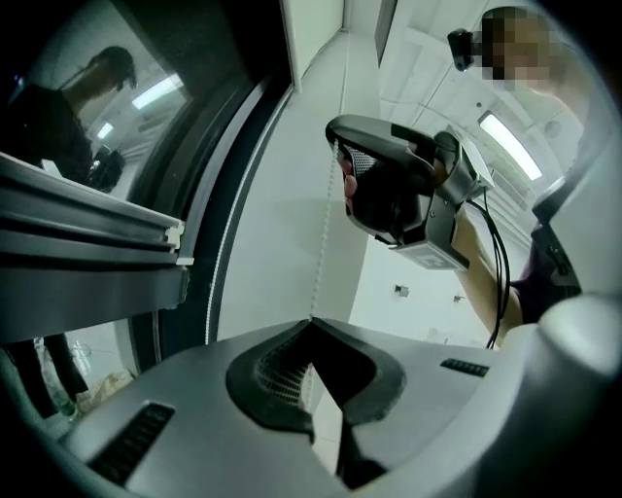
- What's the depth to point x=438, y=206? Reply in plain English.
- Point x=438, y=206 has a depth from the camera of 4.4 inches.
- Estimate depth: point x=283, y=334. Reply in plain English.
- The camera sees point x=283, y=334 at a depth of 3.2 inches.
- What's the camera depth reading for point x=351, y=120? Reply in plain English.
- Point x=351, y=120 appears at a camera distance of 4.4 inches.
